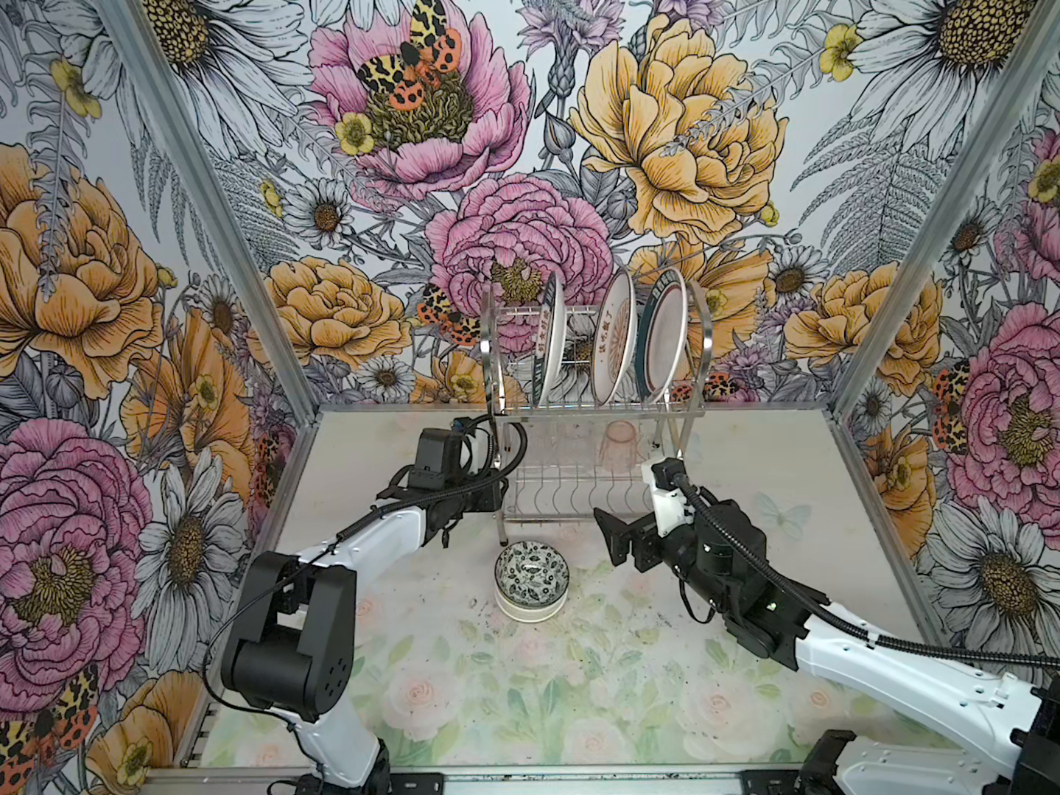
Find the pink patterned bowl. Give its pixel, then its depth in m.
(530, 572), 0.924 m
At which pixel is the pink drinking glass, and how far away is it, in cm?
(617, 447), 102.6 cm
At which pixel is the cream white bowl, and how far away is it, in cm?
(544, 612), 85.4 cm
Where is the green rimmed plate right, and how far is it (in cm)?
(664, 329), 90.6 cm
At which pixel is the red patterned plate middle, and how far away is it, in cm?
(609, 330), 90.2 cm
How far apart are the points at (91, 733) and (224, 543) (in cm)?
34.0
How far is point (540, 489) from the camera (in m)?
1.040
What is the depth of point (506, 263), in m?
1.027
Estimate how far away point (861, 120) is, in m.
0.853
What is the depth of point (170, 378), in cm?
83.6
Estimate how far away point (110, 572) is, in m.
0.718
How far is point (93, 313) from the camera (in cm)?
69.2
